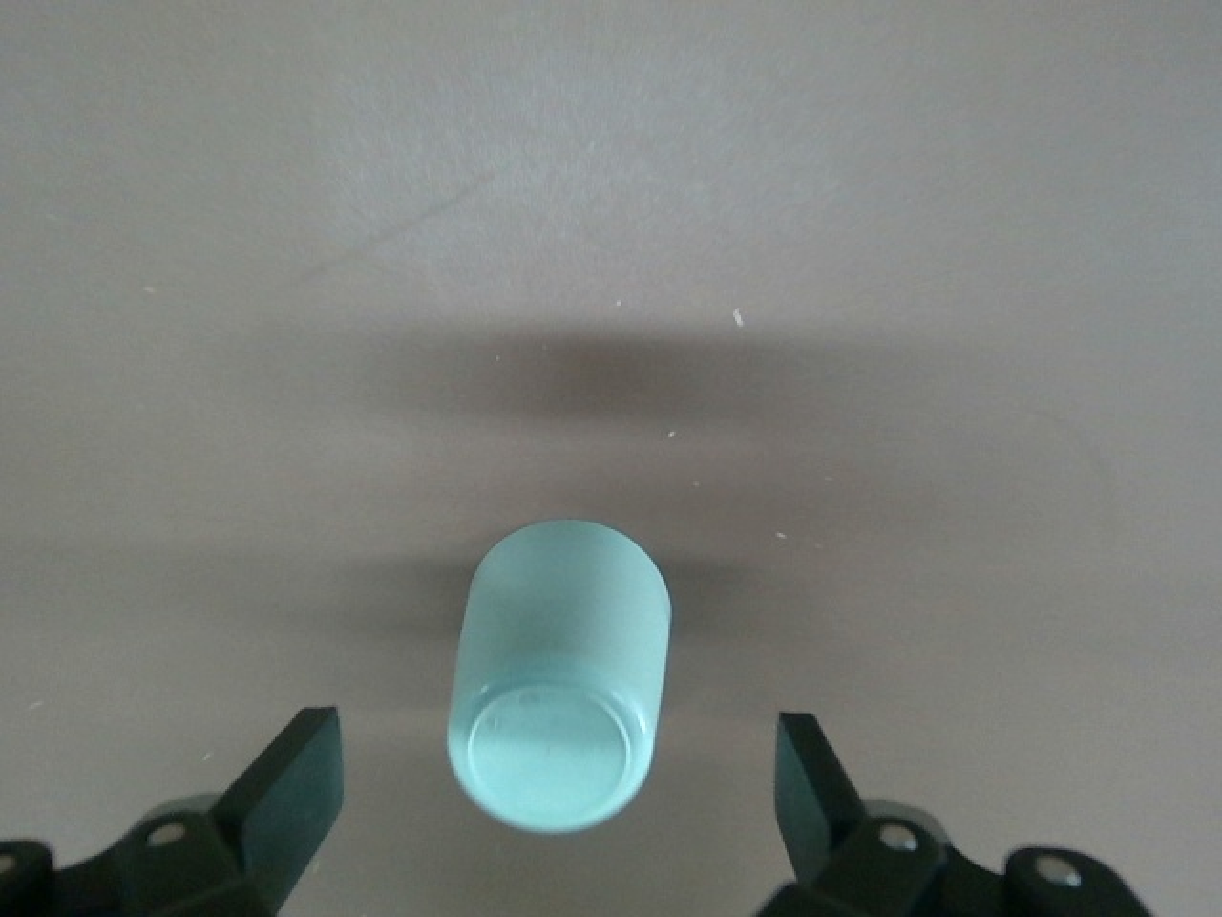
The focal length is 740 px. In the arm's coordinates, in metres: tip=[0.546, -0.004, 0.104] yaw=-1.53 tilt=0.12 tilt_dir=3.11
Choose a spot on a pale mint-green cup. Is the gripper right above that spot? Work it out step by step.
Pale mint-green cup: pixel (558, 700)
Going straight down, the gripper lands at: (575, 654)
Gap right in the image ≈ -0.004 m
Gap up in the image ≈ -0.008 m
Image right, in the arm's axes = (cos(yaw), sin(yaw)) = (cos(-1.53), sin(-1.53)) = (0.041, -0.999)
Image up, in the arm's axes = (-sin(yaw), cos(yaw)) = (0.999, 0.041)
Move = gap right × image right + gap up × image up = -0.004 × (0.041, -0.999) + (-0.008) × (0.999, 0.041) = (-0.008, 0.004) m
Target = tip + move = (0.546, -0.004) + (-0.008, 0.004) = (0.538, 0.000) m
Length of the move = √((-0.008)² + 0.004²) = 0.009 m
Lined up (within 0.02 m)? 0.009 < 0.02, so yes
